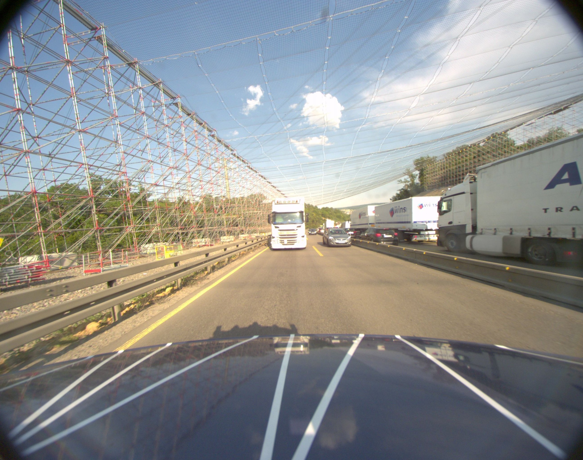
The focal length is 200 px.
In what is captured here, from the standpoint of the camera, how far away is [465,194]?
9955mm

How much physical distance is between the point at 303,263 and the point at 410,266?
4.52 metres

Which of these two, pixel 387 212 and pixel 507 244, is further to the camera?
pixel 387 212

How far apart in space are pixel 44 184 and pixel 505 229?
2486 cm

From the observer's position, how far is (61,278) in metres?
9.45

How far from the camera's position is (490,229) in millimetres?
8686

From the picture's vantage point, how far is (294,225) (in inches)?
590

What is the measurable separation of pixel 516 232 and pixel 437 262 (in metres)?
3.53

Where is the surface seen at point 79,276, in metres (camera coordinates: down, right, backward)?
(2.10, -10.07, -9.68)

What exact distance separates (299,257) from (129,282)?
846cm

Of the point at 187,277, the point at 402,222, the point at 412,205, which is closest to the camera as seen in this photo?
the point at 187,277

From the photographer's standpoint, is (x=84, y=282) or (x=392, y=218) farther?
(x=392, y=218)

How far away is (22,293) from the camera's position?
697 centimetres

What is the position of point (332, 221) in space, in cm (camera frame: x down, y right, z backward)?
(-372, 1444, -7327)

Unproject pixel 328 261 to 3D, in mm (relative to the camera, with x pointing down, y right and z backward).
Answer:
(1418, 1778, -10094)

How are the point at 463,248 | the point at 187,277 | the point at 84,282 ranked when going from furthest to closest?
the point at 463,248 → the point at 84,282 → the point at 187,277

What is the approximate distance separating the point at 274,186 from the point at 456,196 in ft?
200

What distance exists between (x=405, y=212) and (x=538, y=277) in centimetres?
1064

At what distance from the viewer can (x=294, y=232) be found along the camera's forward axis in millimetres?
14983

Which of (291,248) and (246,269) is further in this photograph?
(291,248)

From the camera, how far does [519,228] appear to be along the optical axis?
24.7ft

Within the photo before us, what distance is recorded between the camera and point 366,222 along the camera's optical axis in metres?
25.1

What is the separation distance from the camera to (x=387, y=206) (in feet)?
63.4
